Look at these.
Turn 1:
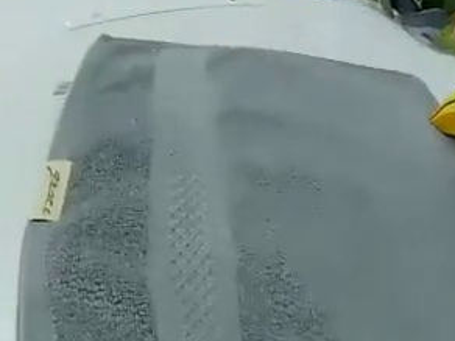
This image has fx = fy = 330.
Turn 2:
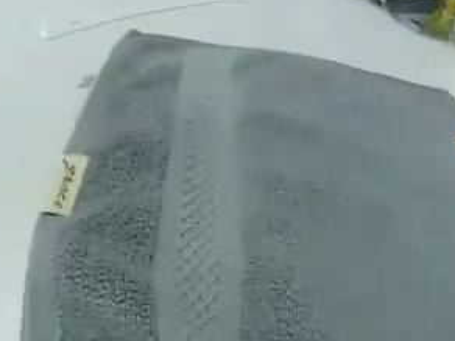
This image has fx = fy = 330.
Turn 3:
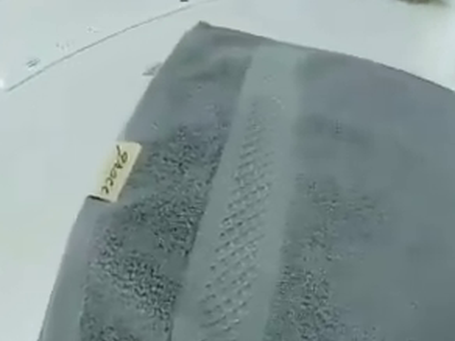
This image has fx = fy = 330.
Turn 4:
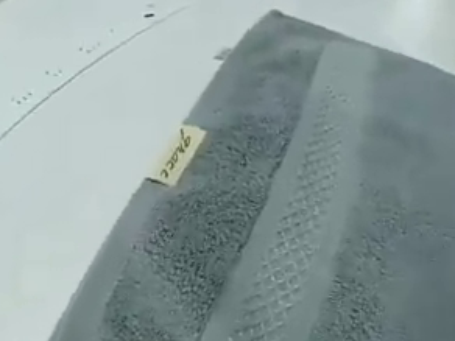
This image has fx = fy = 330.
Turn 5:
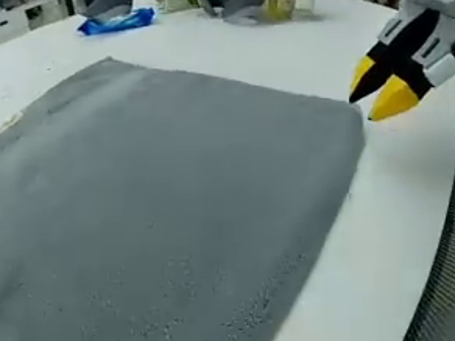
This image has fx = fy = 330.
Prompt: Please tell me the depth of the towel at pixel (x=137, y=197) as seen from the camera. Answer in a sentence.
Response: I'd estimate 225 mm.

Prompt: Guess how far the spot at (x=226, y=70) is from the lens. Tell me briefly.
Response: 432 mm or so.

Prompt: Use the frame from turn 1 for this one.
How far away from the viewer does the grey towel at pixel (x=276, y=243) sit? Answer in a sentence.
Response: I'd say 152 mm.

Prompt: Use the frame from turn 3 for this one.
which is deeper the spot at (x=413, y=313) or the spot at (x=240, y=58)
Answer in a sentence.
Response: The spot at (x=240, y=58) is more distant.

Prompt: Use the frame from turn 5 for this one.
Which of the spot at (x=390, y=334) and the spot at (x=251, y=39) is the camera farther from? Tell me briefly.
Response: Looks like the spot at (x=251, y=39).

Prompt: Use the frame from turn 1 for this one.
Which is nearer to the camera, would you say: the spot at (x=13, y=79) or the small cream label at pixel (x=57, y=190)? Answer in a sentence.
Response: The closer one is the small cream label at pixel (x=57, y=190).

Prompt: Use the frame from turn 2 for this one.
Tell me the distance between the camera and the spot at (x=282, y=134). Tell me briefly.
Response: 198 mm or so.

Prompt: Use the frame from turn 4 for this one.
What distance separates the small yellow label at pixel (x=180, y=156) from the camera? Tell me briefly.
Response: Close to 182 mm.

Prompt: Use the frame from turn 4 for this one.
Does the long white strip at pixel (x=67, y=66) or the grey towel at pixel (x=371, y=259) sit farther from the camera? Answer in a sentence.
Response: The long white strip sits farther back.

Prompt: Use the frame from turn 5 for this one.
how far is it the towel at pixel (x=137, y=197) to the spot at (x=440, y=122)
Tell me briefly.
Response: Around 379 mm.

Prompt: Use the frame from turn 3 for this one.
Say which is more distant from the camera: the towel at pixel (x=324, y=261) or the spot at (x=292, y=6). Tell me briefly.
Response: Farther: the spot at (x=292, y=6)

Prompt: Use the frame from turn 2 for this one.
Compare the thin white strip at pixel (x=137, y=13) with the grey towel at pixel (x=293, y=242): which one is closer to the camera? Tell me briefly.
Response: the grey towel

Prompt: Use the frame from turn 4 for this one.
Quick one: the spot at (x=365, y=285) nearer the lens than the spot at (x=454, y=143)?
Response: yep

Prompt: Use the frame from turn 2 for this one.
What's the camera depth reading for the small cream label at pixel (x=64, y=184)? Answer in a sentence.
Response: I'd estimate 164 mm.

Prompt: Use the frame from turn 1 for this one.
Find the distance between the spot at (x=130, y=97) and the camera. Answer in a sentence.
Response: The depth is 213 mm.

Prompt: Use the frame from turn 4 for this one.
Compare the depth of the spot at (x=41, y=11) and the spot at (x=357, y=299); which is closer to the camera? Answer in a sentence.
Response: The spot at (x=357, y=299) is closest.

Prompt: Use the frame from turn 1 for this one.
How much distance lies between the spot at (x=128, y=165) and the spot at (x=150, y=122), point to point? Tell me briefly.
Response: About 36 mm, straight-line.

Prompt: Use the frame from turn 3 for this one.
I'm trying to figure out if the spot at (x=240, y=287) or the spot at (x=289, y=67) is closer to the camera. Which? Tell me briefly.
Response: Going with the spot at (x=240, y=287).

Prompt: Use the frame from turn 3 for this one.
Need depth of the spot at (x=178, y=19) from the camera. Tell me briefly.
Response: Estimated at 344 mm.

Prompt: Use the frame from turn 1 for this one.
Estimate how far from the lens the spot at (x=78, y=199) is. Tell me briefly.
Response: Somewhere near 158 mm.

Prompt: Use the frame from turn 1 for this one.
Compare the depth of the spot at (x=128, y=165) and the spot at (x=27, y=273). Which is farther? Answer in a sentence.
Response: The spot at (x=128, y=165) is the farther one.

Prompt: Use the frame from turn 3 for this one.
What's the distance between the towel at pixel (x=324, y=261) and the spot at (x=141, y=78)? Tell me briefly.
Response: ~198 mm

